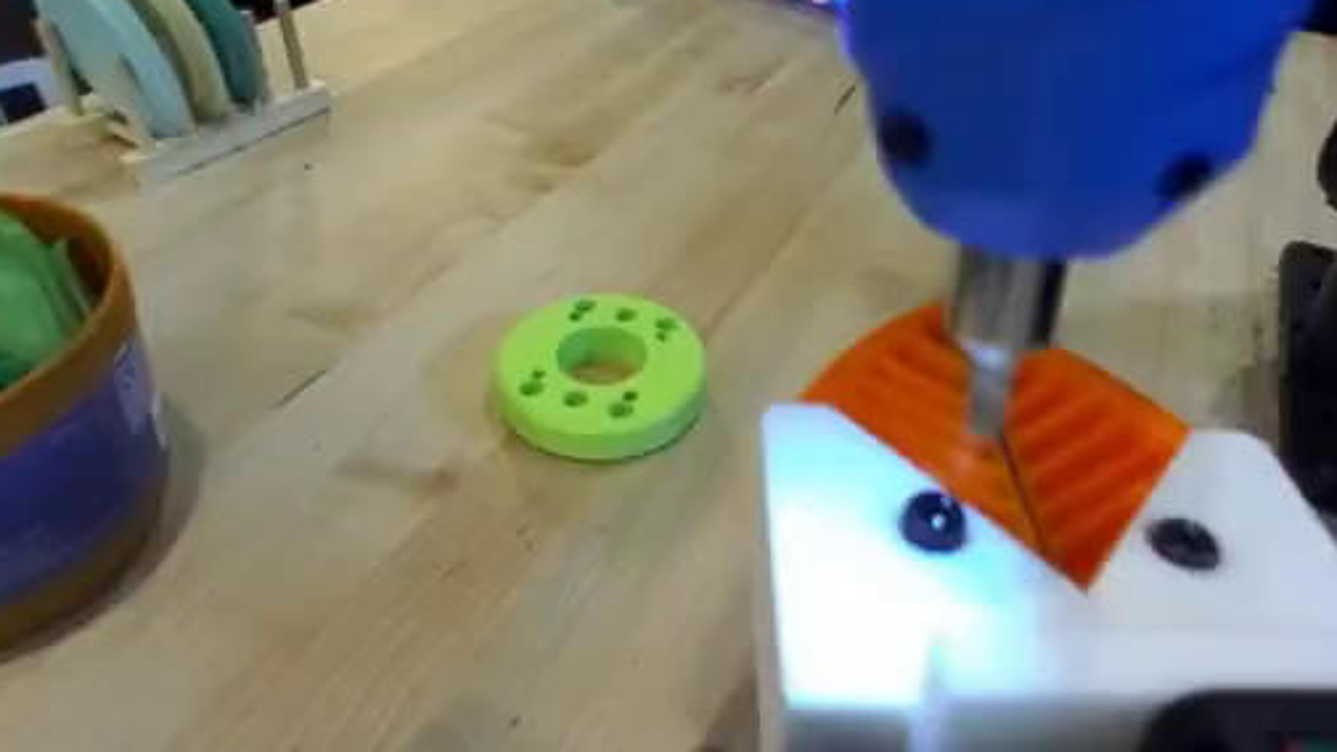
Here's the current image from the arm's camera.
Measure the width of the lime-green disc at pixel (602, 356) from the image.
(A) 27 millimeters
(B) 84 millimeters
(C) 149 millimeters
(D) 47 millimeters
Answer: B
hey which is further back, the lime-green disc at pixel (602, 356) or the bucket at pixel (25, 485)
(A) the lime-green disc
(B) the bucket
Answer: A
